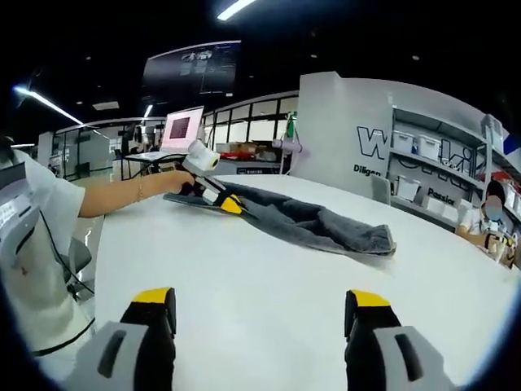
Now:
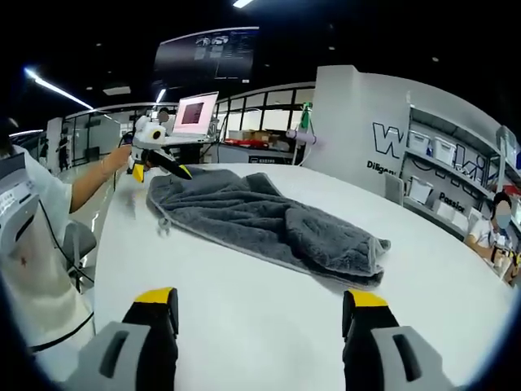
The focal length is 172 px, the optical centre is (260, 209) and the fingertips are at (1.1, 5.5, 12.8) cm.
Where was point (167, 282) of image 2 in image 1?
[166, 283]
